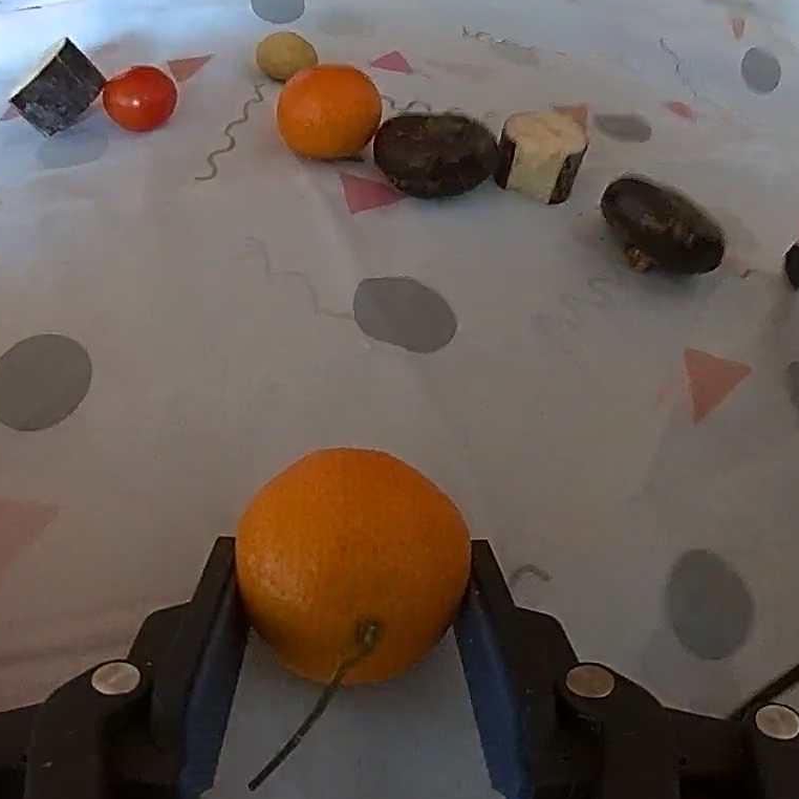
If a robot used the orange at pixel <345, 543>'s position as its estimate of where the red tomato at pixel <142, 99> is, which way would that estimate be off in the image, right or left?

right

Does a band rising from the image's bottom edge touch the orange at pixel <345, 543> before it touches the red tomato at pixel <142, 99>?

yes

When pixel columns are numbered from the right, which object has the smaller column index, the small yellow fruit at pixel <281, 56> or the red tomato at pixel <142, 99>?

the small yellow fruit

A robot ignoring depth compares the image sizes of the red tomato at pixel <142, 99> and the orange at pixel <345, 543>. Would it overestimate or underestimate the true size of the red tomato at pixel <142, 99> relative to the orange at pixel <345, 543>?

underestimate

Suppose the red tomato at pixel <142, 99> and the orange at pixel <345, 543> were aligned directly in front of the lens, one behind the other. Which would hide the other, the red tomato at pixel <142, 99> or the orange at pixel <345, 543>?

the orange

